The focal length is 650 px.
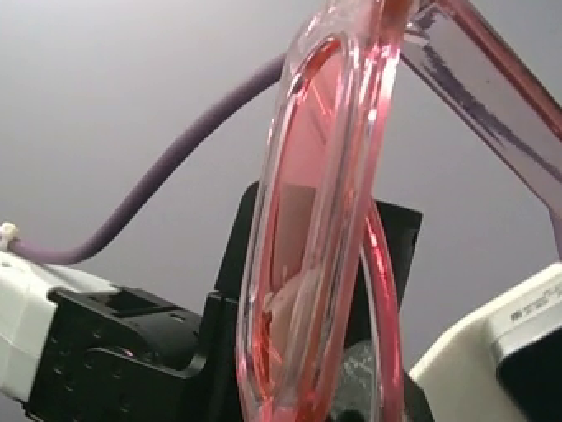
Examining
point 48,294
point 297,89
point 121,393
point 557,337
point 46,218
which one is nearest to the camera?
point 297,89

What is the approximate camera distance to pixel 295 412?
0.275 feet

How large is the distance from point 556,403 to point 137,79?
1.902 ft

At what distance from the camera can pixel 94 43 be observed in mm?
662

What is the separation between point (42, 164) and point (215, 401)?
0.474 meters

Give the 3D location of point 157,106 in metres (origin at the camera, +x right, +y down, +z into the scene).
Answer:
(-0.130, -0.109, 0.676)

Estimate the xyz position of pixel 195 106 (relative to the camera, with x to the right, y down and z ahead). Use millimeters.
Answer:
(-91, -109, 683)

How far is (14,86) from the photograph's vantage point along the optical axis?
65.0 cm

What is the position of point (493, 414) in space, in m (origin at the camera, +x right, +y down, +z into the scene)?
(0.059, 0.057, 0.179)

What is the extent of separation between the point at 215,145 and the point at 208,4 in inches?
5.76

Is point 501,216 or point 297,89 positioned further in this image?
point 501,216

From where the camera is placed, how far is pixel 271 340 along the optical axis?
0.315 ft

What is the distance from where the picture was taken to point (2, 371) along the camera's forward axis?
0.269 metres

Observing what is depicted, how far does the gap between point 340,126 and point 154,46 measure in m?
0.621

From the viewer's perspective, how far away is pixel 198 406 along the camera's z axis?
0.248 metres

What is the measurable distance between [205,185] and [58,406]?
1.475ft

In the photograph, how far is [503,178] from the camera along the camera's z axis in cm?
75.3

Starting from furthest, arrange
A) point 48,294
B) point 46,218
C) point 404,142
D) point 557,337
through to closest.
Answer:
point 404,142, point 46,218, point 48,294, point 557,337

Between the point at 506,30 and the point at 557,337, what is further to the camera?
the point at 506,30

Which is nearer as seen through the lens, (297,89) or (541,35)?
(297,89)

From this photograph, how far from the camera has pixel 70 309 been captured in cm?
26.0

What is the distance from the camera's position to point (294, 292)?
0.094 metres

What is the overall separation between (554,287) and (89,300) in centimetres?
18.3
